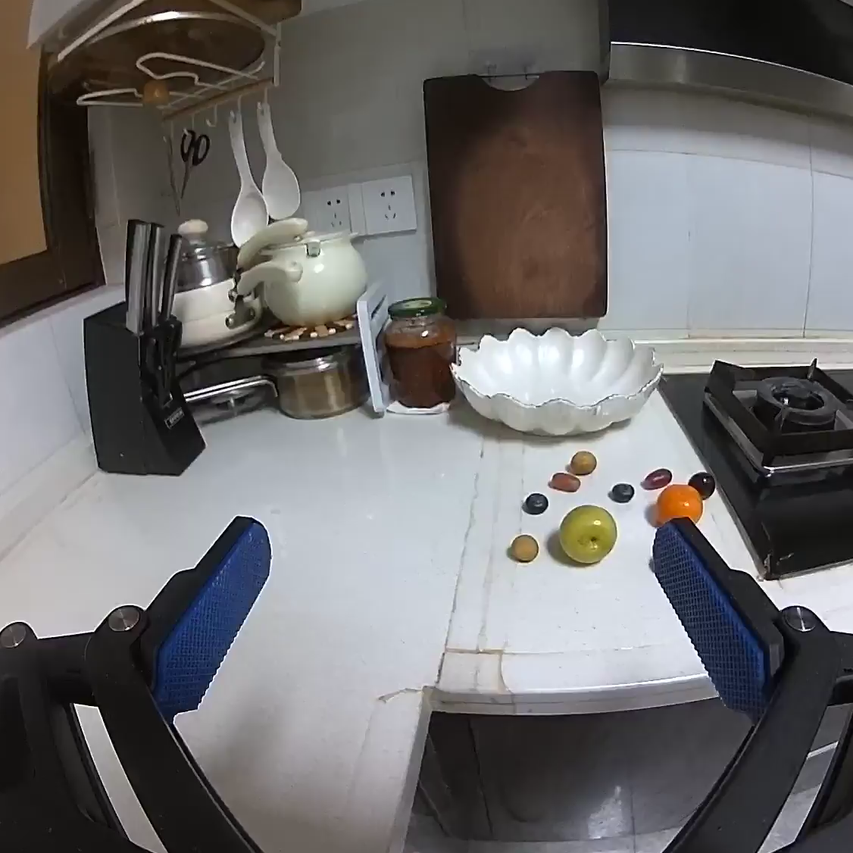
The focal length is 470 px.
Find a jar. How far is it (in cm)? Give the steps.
Pixel: (422, 339)
Edge pixels: (420, 298), (420, 407)
Size in the image = 407 - 298 = 109 px
Actual size ≈ 15.4 cm
Distance from the camera = focal length * actual size / size in the image = 470 * 15.4 / 109 = 66.4 cm
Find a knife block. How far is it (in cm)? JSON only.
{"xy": [145, 428], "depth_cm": 50.1}
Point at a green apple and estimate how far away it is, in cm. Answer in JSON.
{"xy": [586, 530], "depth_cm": 34.8}
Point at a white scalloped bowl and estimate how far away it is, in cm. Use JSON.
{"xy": [552, 383], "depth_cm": 70.0}
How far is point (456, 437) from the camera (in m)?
0.588
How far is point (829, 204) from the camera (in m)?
0.590
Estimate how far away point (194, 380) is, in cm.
74.0
